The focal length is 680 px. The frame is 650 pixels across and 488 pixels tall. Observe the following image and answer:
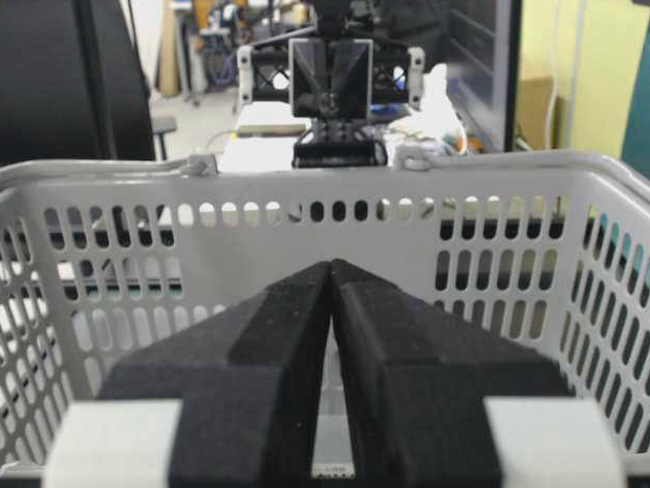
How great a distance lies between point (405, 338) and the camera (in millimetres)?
97

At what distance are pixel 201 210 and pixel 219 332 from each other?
30.7 centimetres

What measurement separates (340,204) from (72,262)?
16.7 cm

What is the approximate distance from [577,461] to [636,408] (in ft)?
1.022

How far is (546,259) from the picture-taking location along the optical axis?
0.417 metres

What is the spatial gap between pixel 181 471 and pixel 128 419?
0.036 feet

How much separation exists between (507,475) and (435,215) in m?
0.336

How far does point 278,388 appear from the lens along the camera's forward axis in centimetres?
8.4

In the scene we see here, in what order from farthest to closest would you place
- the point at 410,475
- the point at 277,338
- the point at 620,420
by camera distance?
1. the point at 620,420
2. the point at 277,338
3. the point at 410,475

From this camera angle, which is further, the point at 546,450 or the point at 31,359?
the point at 31,359

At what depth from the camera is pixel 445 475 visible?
2.70 inches

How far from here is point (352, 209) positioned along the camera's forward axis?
39.7cm

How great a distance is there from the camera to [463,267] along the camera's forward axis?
1.382ft

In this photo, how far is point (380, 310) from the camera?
0.111m

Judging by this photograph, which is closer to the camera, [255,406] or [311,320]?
[255,406]

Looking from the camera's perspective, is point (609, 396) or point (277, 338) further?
point (609, 396)

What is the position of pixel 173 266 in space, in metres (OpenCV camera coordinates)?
(-0.094, 0.014, 0.424)

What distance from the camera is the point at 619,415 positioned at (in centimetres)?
35.7

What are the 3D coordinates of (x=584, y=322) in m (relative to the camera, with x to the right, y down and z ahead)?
(0.155, 0.047, 0.407)

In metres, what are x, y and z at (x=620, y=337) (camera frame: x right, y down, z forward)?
(0.158, 0.050, 0.365)

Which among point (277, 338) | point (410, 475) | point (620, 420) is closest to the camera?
point (410, 475)

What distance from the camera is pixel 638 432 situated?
1.125 ft
